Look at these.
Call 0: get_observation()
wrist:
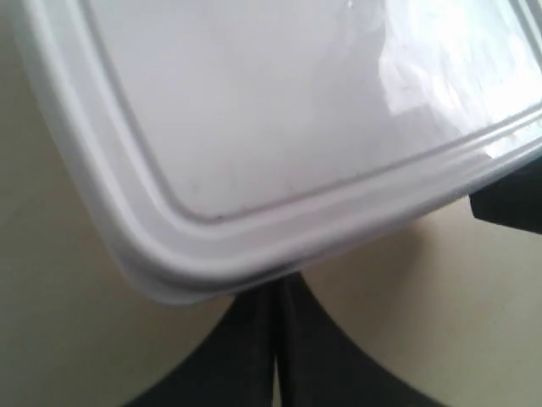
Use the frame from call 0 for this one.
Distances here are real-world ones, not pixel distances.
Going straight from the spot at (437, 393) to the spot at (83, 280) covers 0.152 meters.
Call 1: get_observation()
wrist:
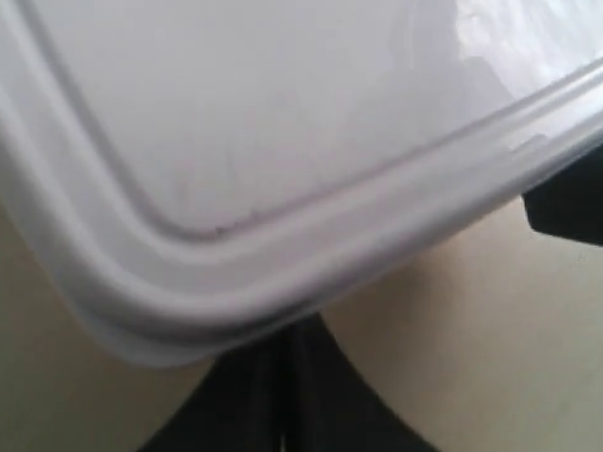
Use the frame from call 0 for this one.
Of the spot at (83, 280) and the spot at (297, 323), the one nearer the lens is the spot at (297, 323).
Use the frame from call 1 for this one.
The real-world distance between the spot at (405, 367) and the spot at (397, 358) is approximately 0.003 meters.
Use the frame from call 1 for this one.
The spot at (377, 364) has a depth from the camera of 0.175 meters.
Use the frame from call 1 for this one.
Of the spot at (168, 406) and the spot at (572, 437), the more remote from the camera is the spot at (572, 437).
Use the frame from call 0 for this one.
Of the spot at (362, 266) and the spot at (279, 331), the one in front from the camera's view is the spot at (279, 331).
